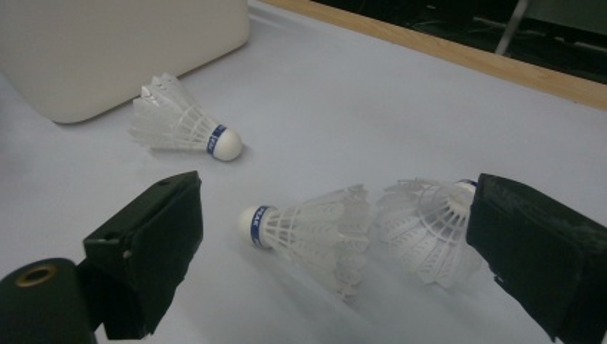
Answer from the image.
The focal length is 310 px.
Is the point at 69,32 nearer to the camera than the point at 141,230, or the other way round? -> the point at 141,230
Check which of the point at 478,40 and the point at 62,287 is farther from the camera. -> the point at 478,40
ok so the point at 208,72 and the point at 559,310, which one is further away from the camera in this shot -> the point at 208,72
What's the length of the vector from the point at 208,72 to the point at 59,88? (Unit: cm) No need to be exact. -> roughly 14 cm
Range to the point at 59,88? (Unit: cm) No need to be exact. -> roughly 26 cm
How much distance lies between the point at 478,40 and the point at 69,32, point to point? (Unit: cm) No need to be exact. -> roughly 195 cm
